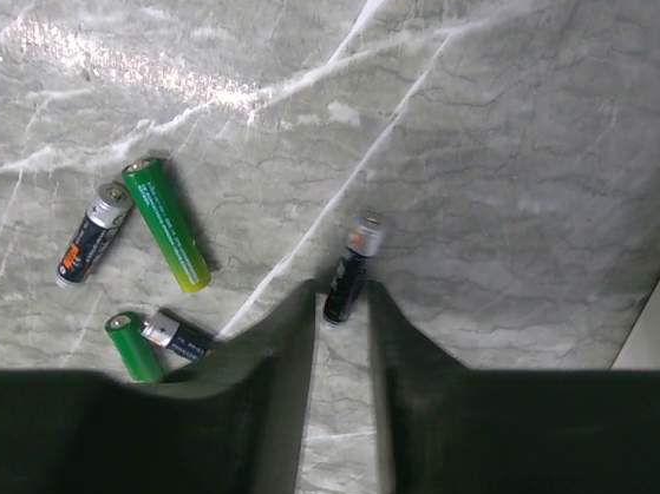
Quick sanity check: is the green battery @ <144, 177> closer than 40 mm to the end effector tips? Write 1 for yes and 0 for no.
0
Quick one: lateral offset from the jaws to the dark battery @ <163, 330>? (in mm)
Left 62 mm.
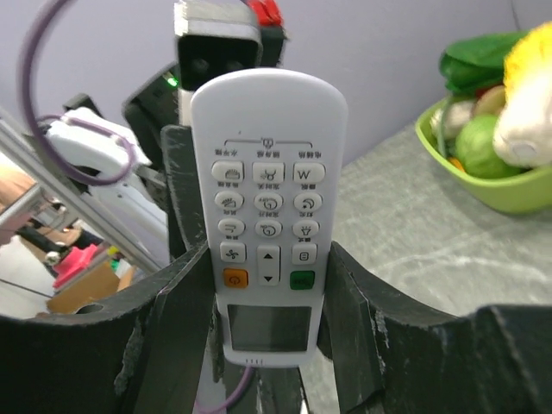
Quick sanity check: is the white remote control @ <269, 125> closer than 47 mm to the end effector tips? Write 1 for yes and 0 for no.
0
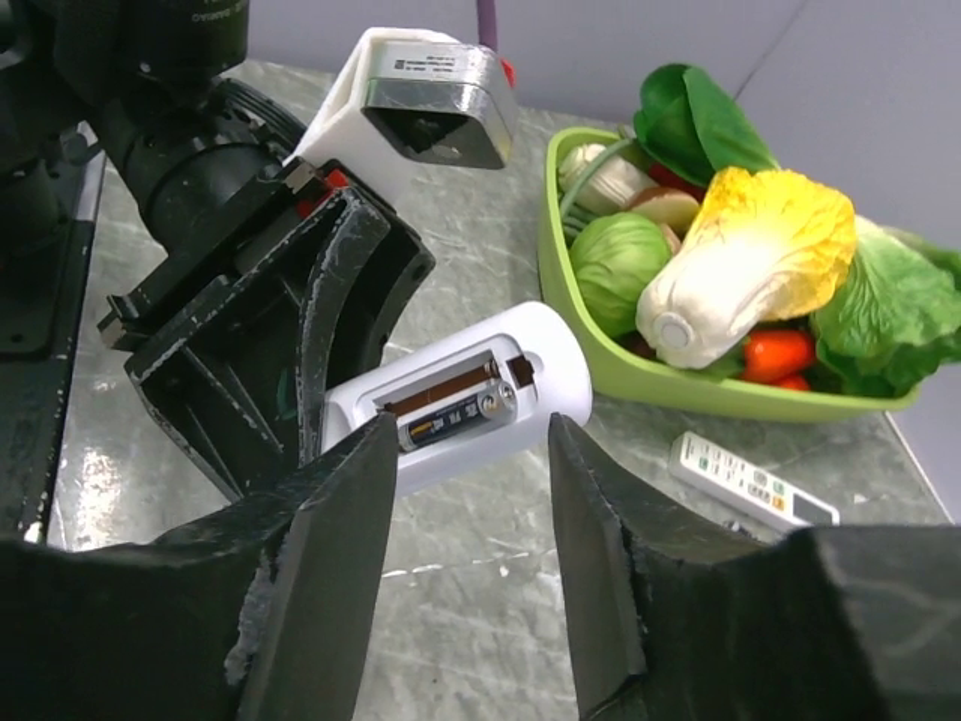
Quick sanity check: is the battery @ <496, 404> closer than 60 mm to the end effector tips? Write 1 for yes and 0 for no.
1
